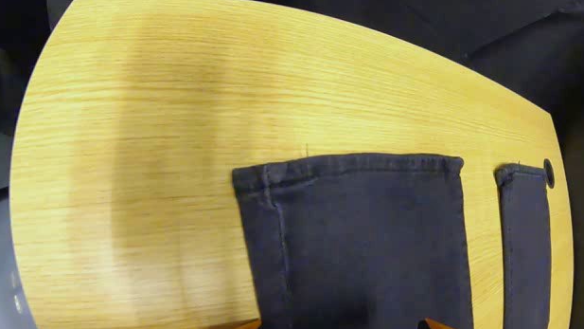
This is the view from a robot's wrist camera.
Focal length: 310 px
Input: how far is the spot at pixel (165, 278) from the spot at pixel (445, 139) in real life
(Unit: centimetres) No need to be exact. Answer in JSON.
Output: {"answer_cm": 25}
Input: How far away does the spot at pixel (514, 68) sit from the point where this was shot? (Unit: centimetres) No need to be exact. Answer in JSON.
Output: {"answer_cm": 55}
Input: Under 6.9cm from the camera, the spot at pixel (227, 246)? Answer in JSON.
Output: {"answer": false}
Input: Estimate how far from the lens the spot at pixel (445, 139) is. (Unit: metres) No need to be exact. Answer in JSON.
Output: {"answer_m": 0.24}
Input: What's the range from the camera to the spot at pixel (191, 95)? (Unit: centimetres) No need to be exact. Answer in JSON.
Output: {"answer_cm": 16}
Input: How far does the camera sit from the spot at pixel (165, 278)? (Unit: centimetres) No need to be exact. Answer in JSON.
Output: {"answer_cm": 13}
